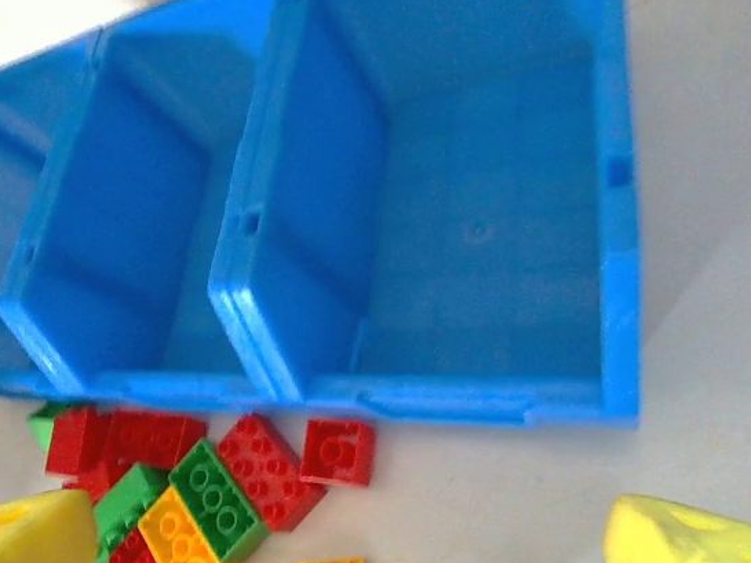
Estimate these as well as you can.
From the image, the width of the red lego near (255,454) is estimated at 1.3in.
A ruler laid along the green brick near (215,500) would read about 2.6in.
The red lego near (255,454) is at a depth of 11.8in.
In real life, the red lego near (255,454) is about 2.5in long.
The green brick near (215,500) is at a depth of 12.0in.
